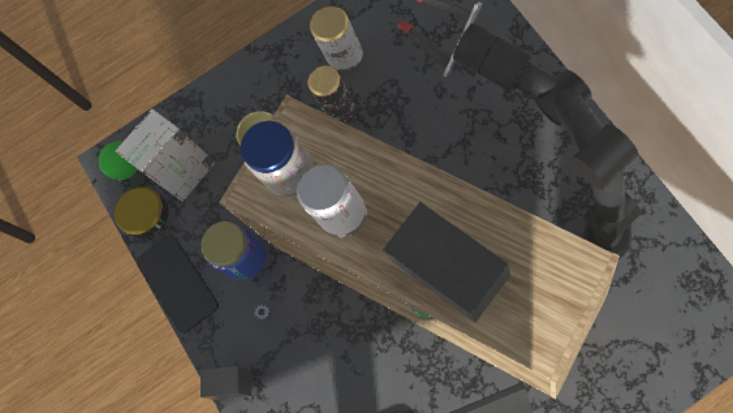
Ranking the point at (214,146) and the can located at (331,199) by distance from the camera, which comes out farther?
the point at (214,146)

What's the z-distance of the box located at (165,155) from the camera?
4.7 ft

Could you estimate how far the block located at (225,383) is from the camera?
4.5 ft

